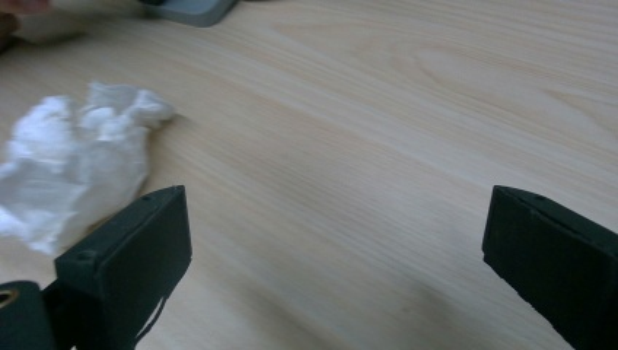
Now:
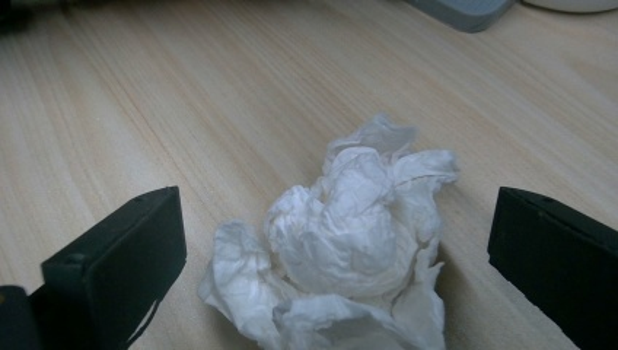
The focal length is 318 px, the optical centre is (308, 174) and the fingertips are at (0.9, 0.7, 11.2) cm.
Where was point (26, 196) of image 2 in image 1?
out of view
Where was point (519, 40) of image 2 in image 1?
[243, 22]
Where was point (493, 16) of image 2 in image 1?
[214, 12]
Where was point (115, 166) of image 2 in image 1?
out of view
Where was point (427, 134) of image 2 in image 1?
[171, 94]
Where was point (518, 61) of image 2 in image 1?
[240, 35]
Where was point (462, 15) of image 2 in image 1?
[189, 15]
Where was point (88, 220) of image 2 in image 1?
out of view
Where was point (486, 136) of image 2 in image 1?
[214, 85]
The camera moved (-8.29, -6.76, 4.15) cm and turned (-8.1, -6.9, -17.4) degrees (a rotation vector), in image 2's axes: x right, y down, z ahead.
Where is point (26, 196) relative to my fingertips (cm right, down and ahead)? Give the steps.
In image 1: out of view, so can't triangulate
Depth ≈ 12.4 cm
Right of the camera = (x - centre x) * depth / focal length = (26 - 308) * 12.4 / 318 = -11.0 cm
Down from the camera = (y - centre y) * depth / focal length = (196 - 174) * 12.4 / 318 = 0.9 cm
Offset = (right, down, depth) - fingertips = (-11.0, 0.9, 12.4) - (0.9, 0.7, 11.2) = (-11.9, 0.2, 1.2) cm
Would the fingertips close on that exact spot? no
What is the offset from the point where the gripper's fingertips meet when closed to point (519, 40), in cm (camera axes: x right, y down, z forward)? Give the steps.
In image 1: (243, 22)
Lens distortion: small
Without the rotation = (243, 22) rotated by (8.1, 6.9, 17.4) degrees = (337, -43)
Parallax in x = 337 - 519 = -182 px
Pixels from centre = 337 - 308 = 29 px
Depth = (focal length * move right - pixels from centre * move ahead) / parallax = (318 * (-8.29) - 29 * 4.15) / (-182) = (-2636.22 - 120.35) / (-182) = -2756.57 / (-182) = 15.1 cm
Right of the camera = (x - centre x) * depth / focal length = (519 - 308) * 15.1 / 318 = 10.0 cm
Down from the camera = (y - centre y) * depth / focal length = (40 - 174) * 15.1 / 318 = -6.4 cm
Offset = (right, down, depth) - fingertips = (10.0, -6.4, 15.1) - (0.9, 0.7, 11.2) = (9.1, -7.1, 3.9) cm
Would the fingertips close on that exact spot? no
